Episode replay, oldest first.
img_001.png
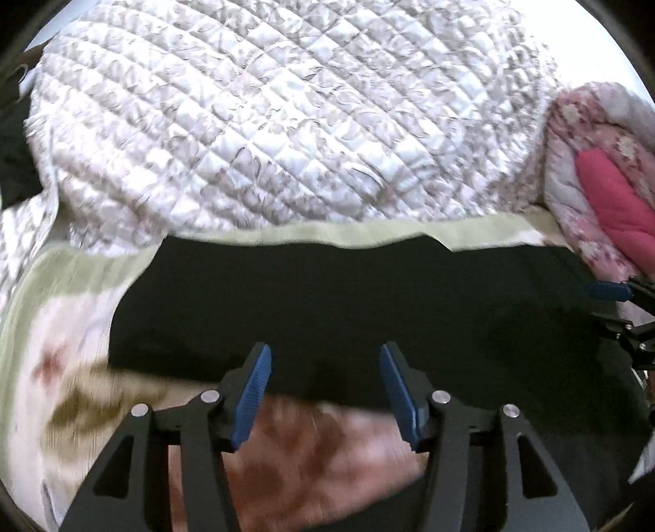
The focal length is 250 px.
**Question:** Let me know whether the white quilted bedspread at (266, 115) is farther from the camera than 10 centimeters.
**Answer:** Yes

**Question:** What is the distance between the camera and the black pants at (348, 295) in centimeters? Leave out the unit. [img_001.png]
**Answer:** 19.9

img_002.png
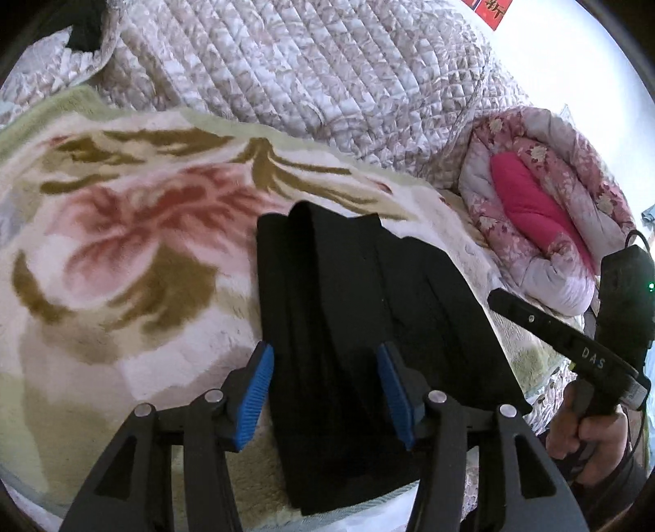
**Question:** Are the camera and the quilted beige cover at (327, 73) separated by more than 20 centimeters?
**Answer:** Yes

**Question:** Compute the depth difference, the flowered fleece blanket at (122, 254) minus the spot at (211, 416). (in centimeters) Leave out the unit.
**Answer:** 7.0

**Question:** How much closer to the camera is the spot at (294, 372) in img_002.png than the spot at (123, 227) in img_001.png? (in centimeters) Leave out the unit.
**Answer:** 13.4

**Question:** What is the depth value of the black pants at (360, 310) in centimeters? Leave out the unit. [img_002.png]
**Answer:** 13.9

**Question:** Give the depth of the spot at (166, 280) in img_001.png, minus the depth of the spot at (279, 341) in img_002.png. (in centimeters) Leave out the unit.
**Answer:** 5.5

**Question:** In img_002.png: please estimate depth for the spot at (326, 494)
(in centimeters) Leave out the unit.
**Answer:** 8.4

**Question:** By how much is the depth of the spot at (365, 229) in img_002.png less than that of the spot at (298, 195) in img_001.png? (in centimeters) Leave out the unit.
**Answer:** 6.4

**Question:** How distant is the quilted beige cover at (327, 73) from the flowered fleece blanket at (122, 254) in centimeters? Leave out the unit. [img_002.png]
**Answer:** 44.3

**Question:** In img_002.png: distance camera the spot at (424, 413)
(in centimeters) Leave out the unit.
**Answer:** 6.9

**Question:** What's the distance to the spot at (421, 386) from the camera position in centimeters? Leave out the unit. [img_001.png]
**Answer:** 7.9

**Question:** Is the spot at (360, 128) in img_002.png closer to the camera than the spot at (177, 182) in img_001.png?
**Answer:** No

